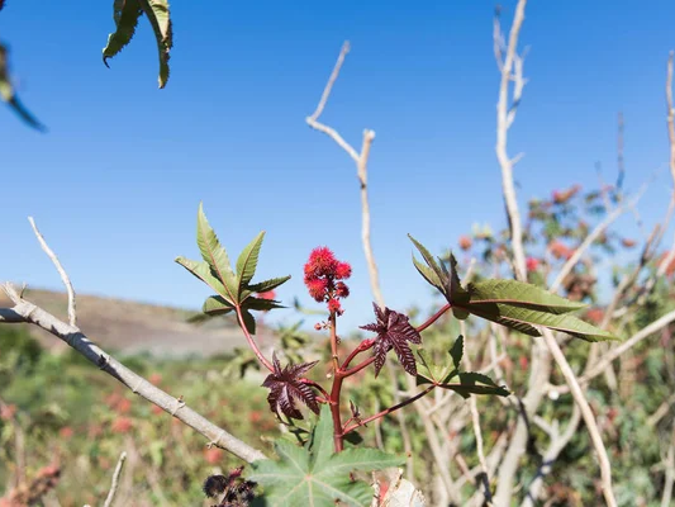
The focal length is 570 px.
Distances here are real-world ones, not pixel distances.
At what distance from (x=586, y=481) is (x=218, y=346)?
1196 centimetres

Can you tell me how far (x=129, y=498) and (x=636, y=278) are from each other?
2817mm

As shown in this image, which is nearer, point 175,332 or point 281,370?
point 281,370

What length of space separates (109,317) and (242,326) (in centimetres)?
1428

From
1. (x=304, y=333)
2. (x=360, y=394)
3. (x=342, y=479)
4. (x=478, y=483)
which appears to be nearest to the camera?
(x=342, y=479)

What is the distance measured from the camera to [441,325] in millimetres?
4429

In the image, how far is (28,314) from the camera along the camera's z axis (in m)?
0.75

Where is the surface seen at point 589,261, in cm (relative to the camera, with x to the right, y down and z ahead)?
(150, 5, 335)

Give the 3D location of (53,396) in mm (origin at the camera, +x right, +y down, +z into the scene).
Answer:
(-4019, 2019, 8158)

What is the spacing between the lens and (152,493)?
441 centimetres

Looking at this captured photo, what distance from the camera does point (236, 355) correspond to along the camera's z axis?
2.11 metres

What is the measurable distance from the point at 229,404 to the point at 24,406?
3.55 m

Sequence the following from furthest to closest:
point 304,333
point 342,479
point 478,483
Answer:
point 304,333
point 478,483
point 342,479

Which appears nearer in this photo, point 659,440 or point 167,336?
point 659,440

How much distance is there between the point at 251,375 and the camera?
8.07 meters

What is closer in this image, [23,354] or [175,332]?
[23,354]

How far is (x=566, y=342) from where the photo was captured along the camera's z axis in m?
1.77

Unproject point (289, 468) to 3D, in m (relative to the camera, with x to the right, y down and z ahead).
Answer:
(-0.06, 0.26, 0.68)

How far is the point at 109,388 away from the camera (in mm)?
8133

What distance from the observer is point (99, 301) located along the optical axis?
13647 mm

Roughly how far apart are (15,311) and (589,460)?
9.96 ft

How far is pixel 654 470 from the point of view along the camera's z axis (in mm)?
2880

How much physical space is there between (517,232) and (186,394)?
5.05 metres
